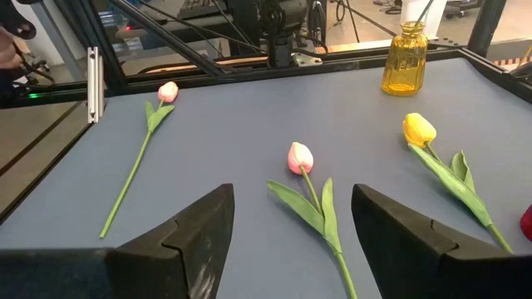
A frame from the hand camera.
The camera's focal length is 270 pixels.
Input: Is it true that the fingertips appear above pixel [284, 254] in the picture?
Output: yes
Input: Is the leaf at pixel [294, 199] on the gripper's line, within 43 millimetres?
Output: no
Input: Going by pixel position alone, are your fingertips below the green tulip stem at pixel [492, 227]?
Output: no
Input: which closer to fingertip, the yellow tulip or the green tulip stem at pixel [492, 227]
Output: the green tulip stem
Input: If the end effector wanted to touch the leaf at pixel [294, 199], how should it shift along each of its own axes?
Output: right by 15 millimetres, down by 92 millimetres, forward by 150 millimetres
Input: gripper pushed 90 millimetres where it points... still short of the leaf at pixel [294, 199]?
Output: yes
